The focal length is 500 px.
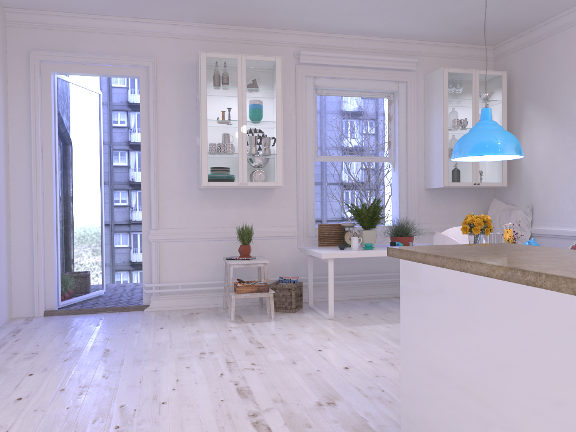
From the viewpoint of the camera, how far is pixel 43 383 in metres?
2.96

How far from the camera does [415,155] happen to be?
19.0 feet

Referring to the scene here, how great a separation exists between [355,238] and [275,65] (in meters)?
1.90

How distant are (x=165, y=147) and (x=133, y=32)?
1.18 meters

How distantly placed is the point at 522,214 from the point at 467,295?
4.31 m

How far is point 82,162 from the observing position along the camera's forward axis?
556 centimetres

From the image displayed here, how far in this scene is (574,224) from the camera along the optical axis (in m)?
4.91

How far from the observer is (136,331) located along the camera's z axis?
423cm

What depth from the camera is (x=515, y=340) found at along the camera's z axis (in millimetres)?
1508

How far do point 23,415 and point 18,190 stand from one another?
9.44ft

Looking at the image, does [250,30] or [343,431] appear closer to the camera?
[343,431]

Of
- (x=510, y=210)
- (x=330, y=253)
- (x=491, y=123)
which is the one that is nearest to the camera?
(x=491, y=123)

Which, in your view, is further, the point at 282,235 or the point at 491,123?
the point at 282,235

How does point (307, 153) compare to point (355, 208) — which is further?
point (307, 153)

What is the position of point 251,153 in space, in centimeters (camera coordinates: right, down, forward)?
(-36, -62, 493)

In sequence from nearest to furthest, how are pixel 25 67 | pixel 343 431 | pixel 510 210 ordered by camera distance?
pixel 343 431 → pixel 25 67 → pixel 510 210

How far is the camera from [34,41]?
15.7 feet

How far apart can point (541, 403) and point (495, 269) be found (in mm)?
406

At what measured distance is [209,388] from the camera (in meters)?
2.85

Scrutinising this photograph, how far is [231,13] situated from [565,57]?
3.35m

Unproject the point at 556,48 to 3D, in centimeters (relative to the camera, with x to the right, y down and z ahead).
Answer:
(274, -171, 510)

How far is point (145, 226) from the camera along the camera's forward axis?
202 inches

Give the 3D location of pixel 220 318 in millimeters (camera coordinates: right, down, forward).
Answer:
(-629, 960, 4666)
